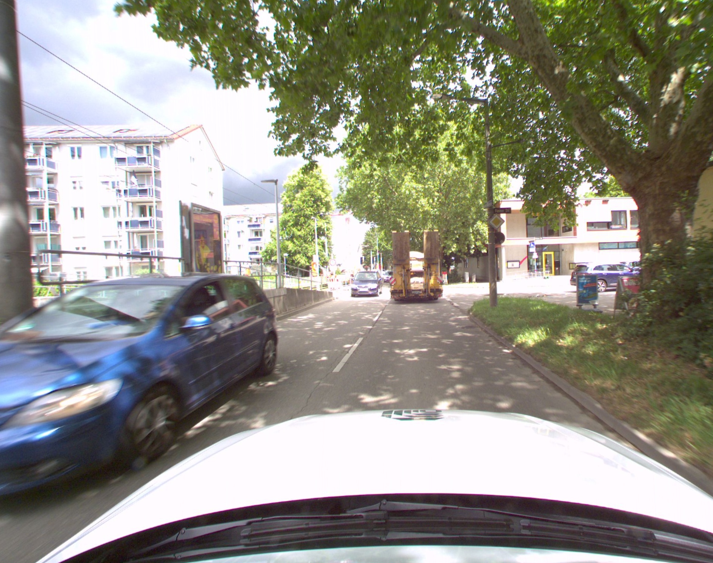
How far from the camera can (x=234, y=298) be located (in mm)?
5704

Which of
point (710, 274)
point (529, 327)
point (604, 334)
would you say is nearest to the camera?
point (710, 274)

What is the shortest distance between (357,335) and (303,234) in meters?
49.2

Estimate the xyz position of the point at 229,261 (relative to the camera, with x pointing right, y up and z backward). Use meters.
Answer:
(-3.33, 0.54, -10.42)

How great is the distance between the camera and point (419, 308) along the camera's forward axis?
1498 centimetres

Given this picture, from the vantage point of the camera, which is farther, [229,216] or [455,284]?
[229,216]

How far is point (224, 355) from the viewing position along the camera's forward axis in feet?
14.8

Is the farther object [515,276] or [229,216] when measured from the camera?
[229,216]

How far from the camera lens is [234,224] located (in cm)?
7989

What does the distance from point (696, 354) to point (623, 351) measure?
0.94m

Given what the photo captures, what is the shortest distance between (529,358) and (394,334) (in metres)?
3.84

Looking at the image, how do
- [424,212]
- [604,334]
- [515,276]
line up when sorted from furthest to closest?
[515,276] > [424,212] > [604,334]

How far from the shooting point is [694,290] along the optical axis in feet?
14.7

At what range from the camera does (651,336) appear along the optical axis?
461 cm

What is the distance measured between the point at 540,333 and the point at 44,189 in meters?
43.1

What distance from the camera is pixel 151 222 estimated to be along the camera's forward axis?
115ft

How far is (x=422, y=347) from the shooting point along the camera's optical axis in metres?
7.37

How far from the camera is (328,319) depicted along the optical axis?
40.8 ft

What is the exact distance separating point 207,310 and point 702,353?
576 cm

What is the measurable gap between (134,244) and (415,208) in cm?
2500

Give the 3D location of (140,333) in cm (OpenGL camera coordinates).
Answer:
(-209, -50, -397)

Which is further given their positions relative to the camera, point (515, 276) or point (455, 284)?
point (515, 276)

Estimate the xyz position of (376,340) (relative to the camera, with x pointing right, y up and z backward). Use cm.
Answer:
(51, -132, -846)
